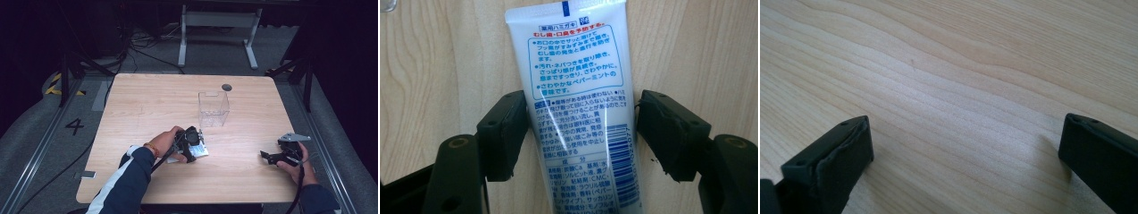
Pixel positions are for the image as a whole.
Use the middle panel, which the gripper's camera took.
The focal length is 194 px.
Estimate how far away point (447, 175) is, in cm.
5.5
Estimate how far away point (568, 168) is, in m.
0.083
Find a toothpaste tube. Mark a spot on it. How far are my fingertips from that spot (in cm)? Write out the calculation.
Where the fingertips would meet: at (586, 110), depth ≈ 11.2 cm
Toothpaste tube: at (580, 111), depth ≈ 8.3 cm
Ahead = object depth - fingertip depth = 8.3 - 11.2 = -2.9 cm
Right of the fingertips ≈ -0.5 cm
Down from the fingertips ≈ 0.0 cm
Distance = sqrt(ahead^2 + right^2 + down^2) = sqrt((-2.9)^2 + (-0.5)^2 + 0.0^2) = 2.9 cm
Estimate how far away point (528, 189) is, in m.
0.110
